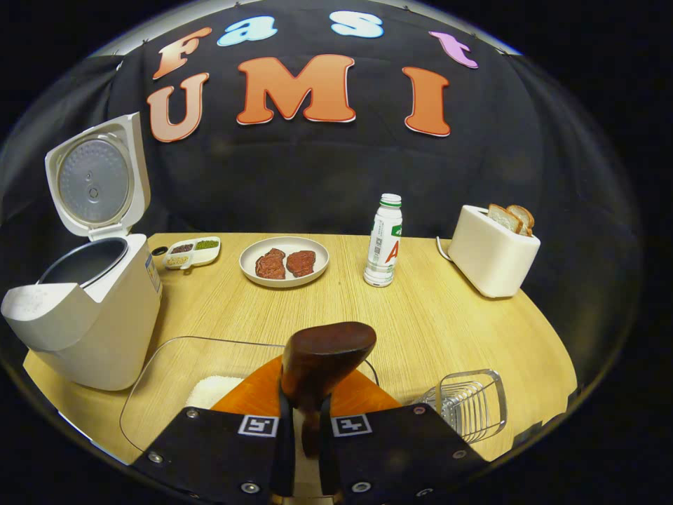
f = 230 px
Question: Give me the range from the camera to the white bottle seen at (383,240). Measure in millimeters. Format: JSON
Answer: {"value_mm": 405}

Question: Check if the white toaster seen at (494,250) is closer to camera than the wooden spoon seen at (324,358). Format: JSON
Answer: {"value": false}

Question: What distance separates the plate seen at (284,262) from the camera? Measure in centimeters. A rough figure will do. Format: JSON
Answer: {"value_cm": 52}

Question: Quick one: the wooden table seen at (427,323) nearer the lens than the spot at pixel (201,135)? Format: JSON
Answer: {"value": true}

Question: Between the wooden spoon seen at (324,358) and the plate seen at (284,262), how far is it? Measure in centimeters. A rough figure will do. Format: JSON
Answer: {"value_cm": 46}

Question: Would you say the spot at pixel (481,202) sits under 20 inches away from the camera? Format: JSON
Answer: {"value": false}

